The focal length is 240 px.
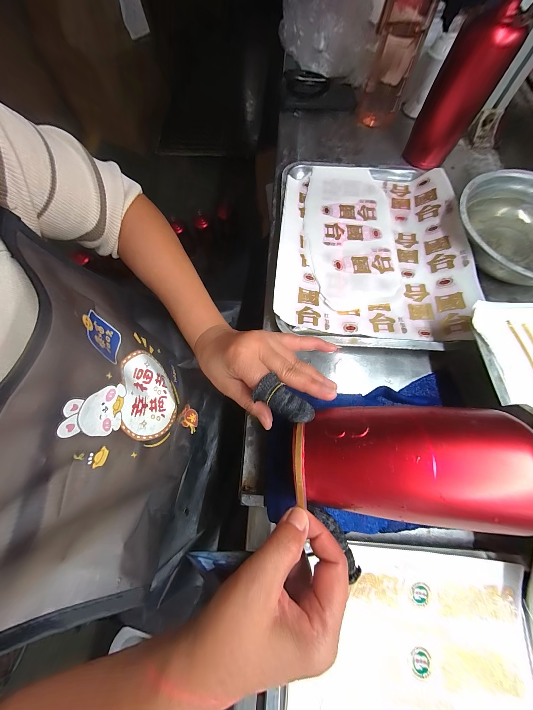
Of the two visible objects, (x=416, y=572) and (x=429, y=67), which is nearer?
(x=416, y=572)

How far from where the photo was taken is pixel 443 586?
0.22 meters

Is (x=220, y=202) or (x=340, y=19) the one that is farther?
(x=220, y=202)

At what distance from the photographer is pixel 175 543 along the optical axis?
269mm

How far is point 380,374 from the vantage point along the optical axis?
0.31 m

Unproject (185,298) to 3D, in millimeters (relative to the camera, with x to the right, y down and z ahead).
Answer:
(-94, -65, 276)

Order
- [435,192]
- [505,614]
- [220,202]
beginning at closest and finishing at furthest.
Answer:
[505,614]
[435,192]
[220,202]

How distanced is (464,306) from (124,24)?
7.873 feet

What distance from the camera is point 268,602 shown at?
5.56 inches

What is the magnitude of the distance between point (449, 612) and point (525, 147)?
0.73 meters

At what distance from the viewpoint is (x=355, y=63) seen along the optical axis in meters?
0.55

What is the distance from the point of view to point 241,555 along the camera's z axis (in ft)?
0.54

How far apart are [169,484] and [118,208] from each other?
0.976 feet

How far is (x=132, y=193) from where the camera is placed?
280mm

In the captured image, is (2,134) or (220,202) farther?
(220,202)

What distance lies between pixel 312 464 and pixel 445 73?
606 millimetres

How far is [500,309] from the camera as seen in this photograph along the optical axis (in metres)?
0.27

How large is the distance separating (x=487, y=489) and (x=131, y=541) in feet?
0.76

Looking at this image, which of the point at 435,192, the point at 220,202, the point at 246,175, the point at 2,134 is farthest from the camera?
the point at 220,202

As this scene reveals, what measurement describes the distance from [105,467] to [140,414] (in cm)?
5.3

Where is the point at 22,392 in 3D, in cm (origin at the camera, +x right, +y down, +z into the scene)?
(-13.4, 2.1, 13.0)

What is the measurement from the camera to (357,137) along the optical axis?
0.48 meters

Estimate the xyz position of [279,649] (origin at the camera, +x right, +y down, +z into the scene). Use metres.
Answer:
(0.007, 0.167, 0.135)
